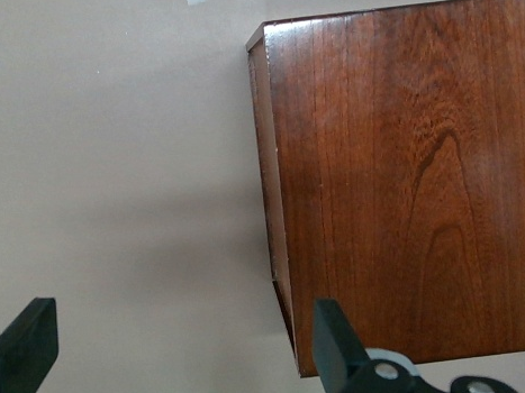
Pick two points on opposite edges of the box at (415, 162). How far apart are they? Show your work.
Actual size ~ 34.0 cm
Endpoints: (398, 8), (438, 360)
Size in the image = sqrt((438 - 398)**2 + (360 - 8)**2) = 354 px
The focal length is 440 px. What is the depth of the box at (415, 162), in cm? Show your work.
Depth = focal length * actual size / size in the image = 440 * 34.0 / 354 = 42.3 cm
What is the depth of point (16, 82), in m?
0.589
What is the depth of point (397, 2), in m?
0.579
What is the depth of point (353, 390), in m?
0.104
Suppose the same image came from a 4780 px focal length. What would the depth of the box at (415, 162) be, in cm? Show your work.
Depth = focal length * actual size / size in the image = 4780 * 34.0 / 354 = 459.1 cm
